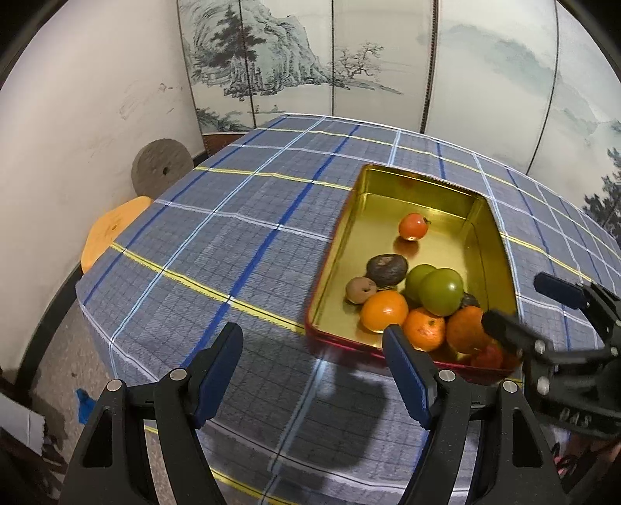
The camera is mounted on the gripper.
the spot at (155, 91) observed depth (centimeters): 98
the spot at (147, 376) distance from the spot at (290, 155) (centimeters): 41
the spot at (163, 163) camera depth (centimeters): 122
